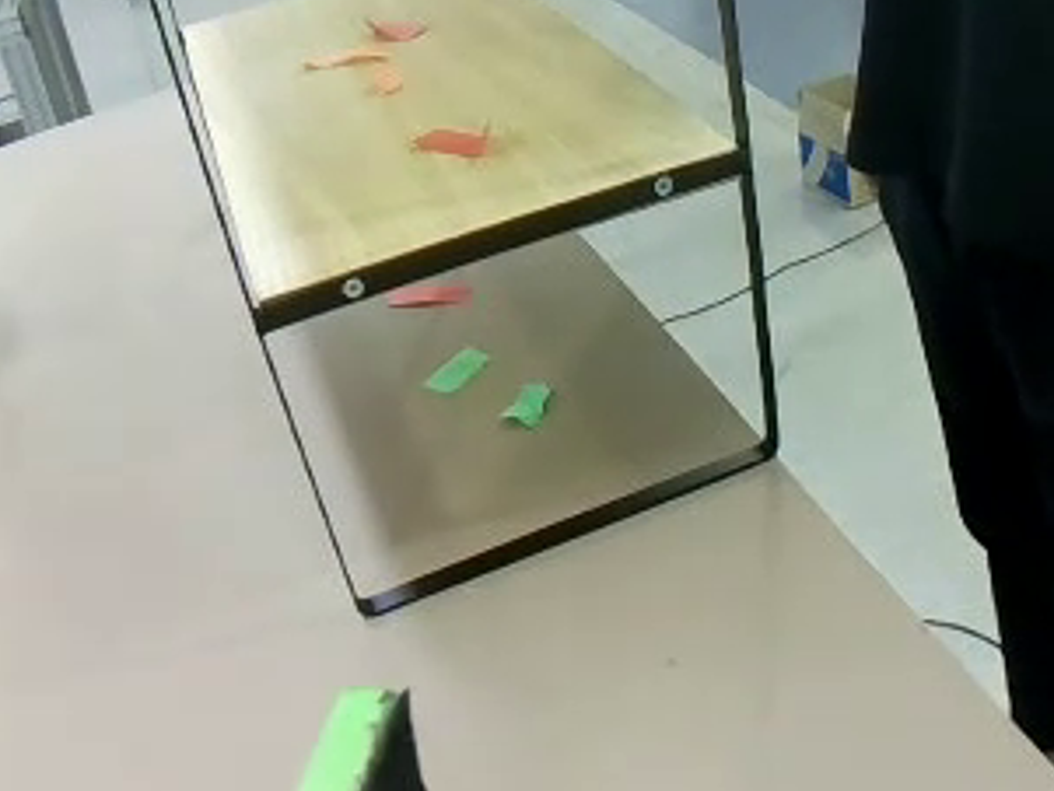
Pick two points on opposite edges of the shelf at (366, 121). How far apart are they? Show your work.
Physical size ≈ 19.8 cm
Endpoints: (221, 166), (607, 48)
Apparent size = √((607 − 221)² + (166 − 48)²) = 404 px
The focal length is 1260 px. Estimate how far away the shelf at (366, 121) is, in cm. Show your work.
Depth = focal length × physical size / apparent size = 1260 × 19.8 / 404 = 61.8 cm
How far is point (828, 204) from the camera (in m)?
2.61
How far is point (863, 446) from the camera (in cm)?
193.6
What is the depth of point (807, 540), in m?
0.54
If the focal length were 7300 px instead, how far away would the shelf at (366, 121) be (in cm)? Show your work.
Depth = focal length × physical size / apparent size = 7300 × 19.8 / 404 = 357.8 cm
